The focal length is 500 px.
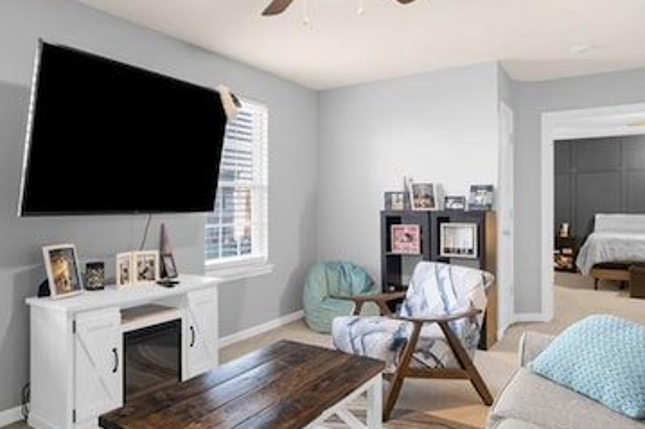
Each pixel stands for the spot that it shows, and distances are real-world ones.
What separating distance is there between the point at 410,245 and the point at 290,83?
1960 millimetres

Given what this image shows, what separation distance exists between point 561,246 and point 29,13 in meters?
8.15

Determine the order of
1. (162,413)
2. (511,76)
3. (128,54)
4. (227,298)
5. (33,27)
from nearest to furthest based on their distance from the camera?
1. (162,413)
2. (33,27)
3. (128,54)
4. (227,298)
5. (511,76)

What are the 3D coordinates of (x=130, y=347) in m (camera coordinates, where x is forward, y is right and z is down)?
(2.76, -1.12, 0.77)

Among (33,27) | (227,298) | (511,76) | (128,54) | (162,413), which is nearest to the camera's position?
(162,413)

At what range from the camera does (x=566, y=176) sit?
354 inches

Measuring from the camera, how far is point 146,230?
344 cm

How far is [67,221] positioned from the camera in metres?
2.85

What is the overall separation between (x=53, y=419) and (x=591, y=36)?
4.39 m

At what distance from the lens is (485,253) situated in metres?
4.59

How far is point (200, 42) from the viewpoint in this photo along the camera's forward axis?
3.67m

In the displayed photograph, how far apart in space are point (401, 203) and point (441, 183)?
1.29 feet

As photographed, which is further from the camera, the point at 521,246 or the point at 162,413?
the point at 521,246

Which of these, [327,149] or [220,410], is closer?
[220,410]

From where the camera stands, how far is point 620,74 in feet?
16.9

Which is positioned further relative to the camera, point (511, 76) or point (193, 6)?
point (511, 76)

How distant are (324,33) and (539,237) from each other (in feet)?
10.4

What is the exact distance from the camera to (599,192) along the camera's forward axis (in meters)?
8.76

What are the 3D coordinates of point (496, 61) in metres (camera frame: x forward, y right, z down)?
(4.60, 1.44, -1.32)

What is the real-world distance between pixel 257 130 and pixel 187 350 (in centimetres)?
228

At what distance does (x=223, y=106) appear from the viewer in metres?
3.49

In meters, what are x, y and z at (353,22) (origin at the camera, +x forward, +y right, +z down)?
(3.47, 0.18, -1.32)

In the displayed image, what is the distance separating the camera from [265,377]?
2.13 meters
